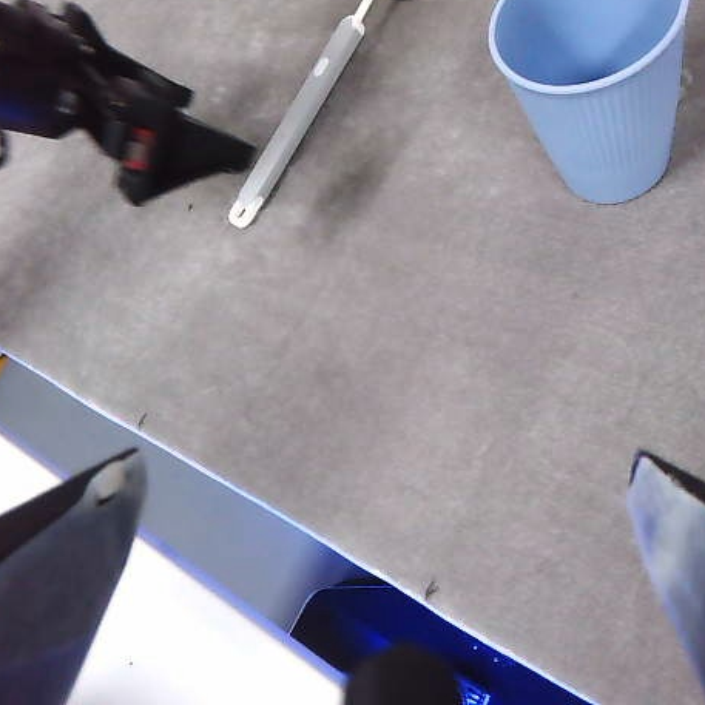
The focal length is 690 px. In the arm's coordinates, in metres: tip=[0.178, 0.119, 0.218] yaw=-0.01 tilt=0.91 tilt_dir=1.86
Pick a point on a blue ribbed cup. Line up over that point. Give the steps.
Blue ribbed cup: pixel (586, 37)
Spot straight below the gripper: (555, 602)
Error right in the picture: about 0.052 m
Error up in the picture: about 0.251 m
Picture right, in the arm's axes = (cos(yaw), sin(yaw)) = (cos(-0.01), sin(-0.01)) = (1.000, -0.010)
Picture up, in the arm's axes = (-sin(yaw), cos(yaw)) = (0.010, 1.000)
Move = error right * picture right + error up * picture up = 0.052 * (1.000, -0.010) + 0.251 * (0.010, 1.000) = (0.055, 0.250) m
Target = tip + move = (0.178, 0.119) + (0.055, 0.250) = (0.233, 0.369) m
Length of the move = sqrt(0.055^2 + 0.250^2) = 0.256 m
Lined up before moving (within 0.02 m)? 0.256 >= 0.02, so no
